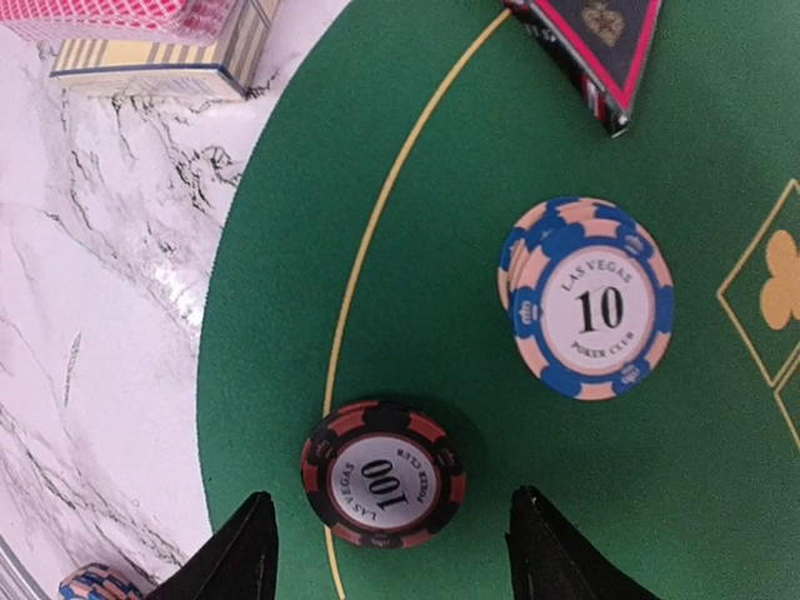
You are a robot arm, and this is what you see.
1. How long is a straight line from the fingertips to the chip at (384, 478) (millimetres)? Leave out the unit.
9
